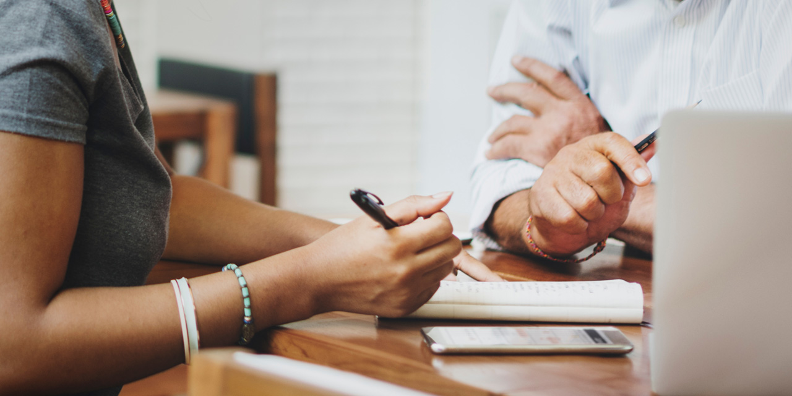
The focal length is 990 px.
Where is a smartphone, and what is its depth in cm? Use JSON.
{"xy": [525, 341], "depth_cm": 65.6}
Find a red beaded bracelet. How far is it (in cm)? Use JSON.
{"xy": [559, 260], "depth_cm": 93.8}
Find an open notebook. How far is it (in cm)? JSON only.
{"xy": [538, 302], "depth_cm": 71.0}
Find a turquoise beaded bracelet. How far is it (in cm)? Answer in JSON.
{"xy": [246, 302], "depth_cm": 69.0}
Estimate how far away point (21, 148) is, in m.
0.630
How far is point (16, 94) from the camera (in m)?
0.631
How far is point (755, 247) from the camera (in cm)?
55.3
